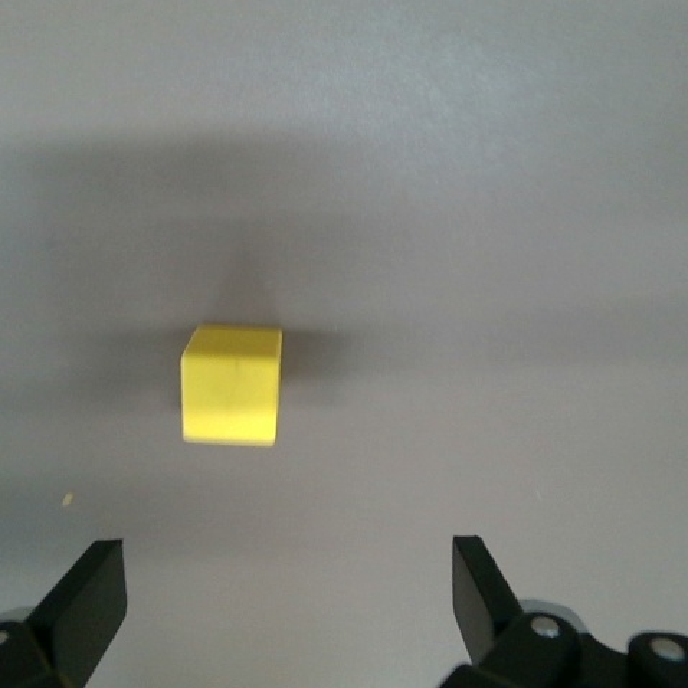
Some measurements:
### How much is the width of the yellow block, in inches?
It's about 1.9 in across.

